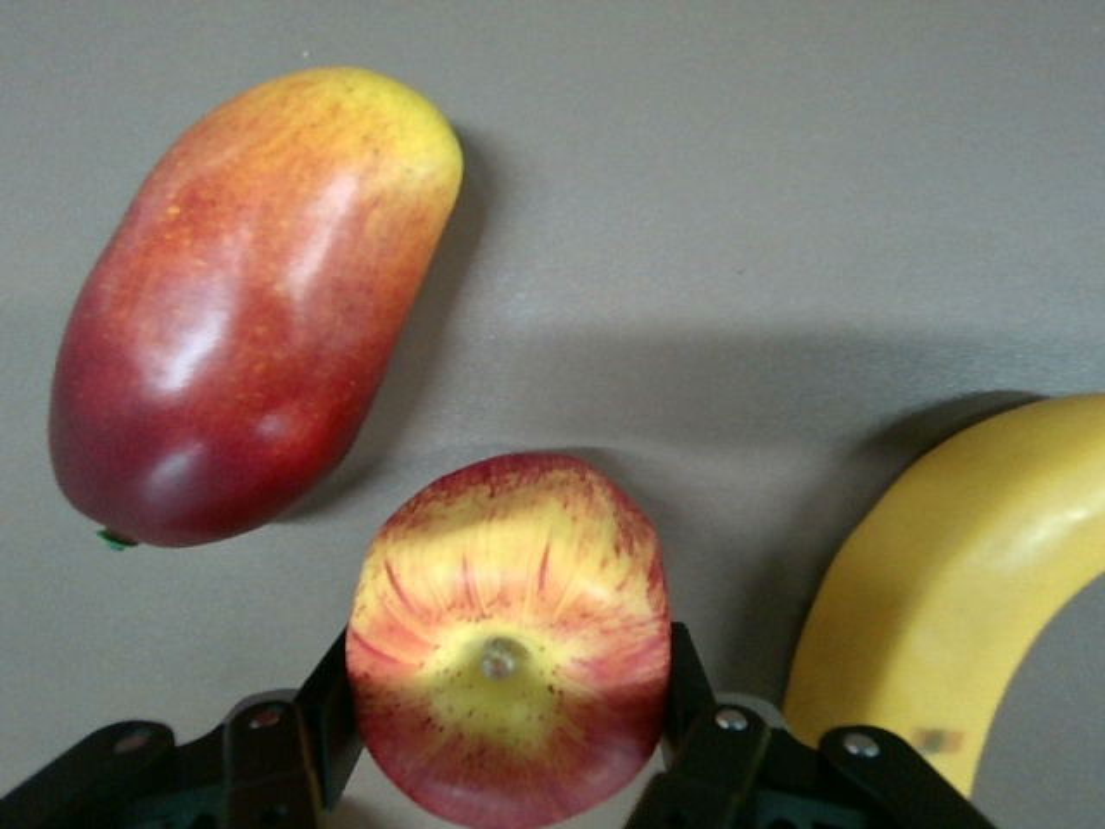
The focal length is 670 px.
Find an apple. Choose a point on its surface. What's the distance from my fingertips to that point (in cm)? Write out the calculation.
Where the fingertips would meet: pixel (516, 675), depth ≈ 16.4 cm
Apple: pixel (508, 639), depth ≈ 12.2 cm
Ahead = object depth - fingertip depth = 12.2 - 16.4 = -4.2 cm
Right of the fingertips ≈ 0.1 cm
Down from the fingertips ≈ -2.3 cm
Total distance = √(ahead² + right² + down²) = √((-4.2)² + 0.1² + (-2.3)²) = 4.8 cm
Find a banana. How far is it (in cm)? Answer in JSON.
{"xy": [985, 539], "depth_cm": 13.9}
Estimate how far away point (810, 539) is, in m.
0.18
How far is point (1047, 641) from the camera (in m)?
0.18
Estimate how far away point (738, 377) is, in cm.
17.7
